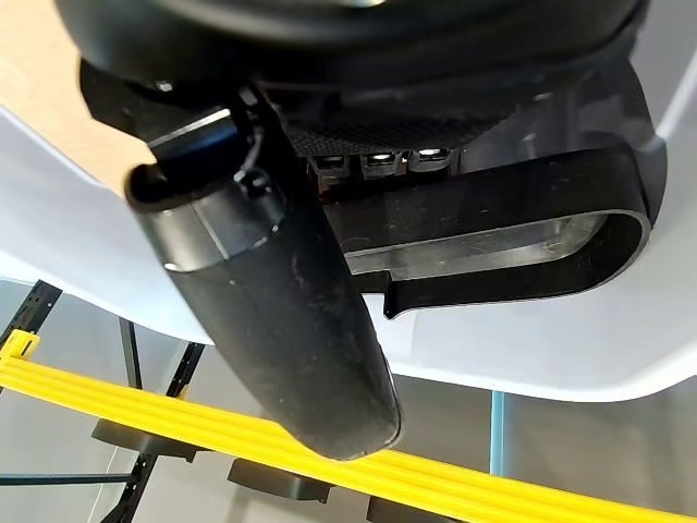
Tell me how far into the scene pixel (637, 227) sits, measured from the camera. Use inches. A rough figure will do. Tell me briefly. -> Along the camera's viewing axis, pixel (637, 227) is 7 in out.
What distance separates pixel (395, 201) from the camera? Use inches. A rough figure will do. Tell me briefly. -> The z-distance from the camera to pixel (395, 201) is 7 in.
Can you tell if pixel (489, 55) is more than 1 in away from the camera? -> Yep.
What distance is pixel (306, 306) from the camera at? Use inches. A rough figure will do. Tell me briefly. -> Relative to the camera, pixel (306, 306) sits at a depth of 2 in.
Tell me the distance from the viewpoint to pixel (228, 109). Use inches. A rough figure will do. Tell me briefly. -> The range from the camera to pixel (228, 109) is 2 in.
what is distance between pixel (395, 201) and pixel (293, 390)
Use inches. A rough figure will do. Tell me briefly. -> As the crow flies, pixel (395, 201) to pixel (293, 390) is 5 in.
